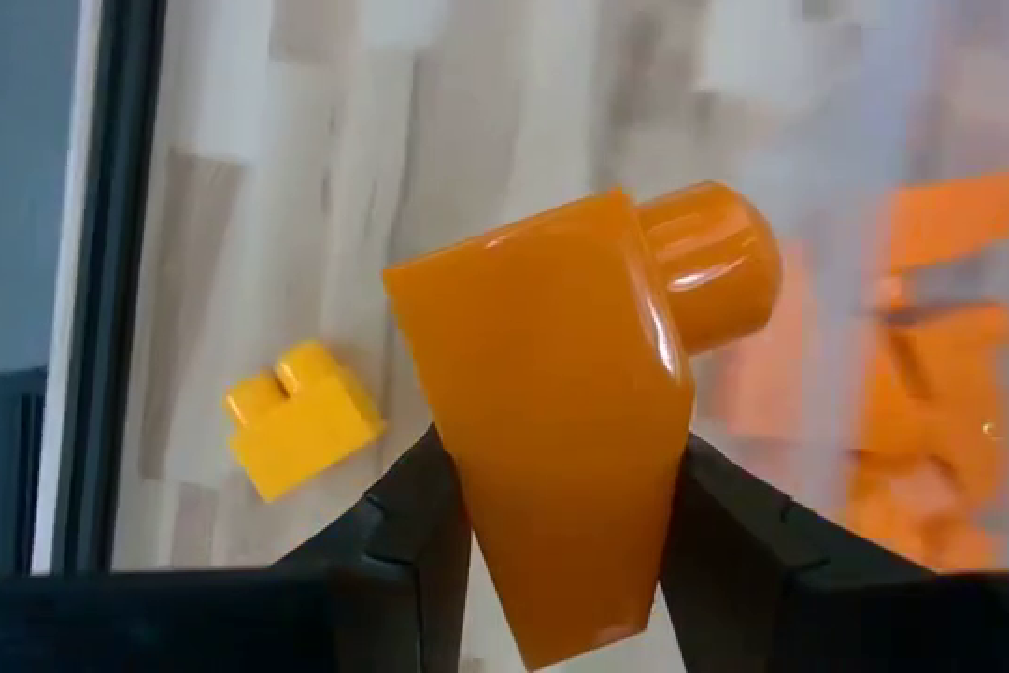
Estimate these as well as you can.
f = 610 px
- Depth to the yellow block, please.
A. 11 in
B. 18 in
- A. 11 in
- What's the distance from my viewpoint to the round stud?
A. 2 in
B. 8 in
C. 4 in
- C. 4 in
- Jaw opening for the yellow block?
A. 2 in
B. 3 in
- B. 3 in
